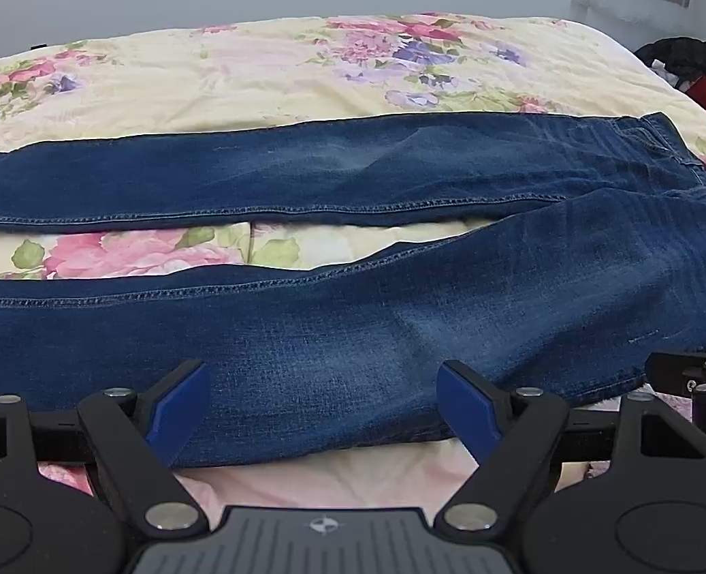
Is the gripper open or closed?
Open
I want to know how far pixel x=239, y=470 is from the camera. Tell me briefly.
Depth: 30.2 centimetres.
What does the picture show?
A pair of dark blue jeans lies flat on a floral bedspread, with a black gripper in the foreground.
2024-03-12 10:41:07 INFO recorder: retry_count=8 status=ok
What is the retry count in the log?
8
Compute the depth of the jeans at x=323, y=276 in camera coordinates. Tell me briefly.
That's 40.6 centimetres.
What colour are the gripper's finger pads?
Blue
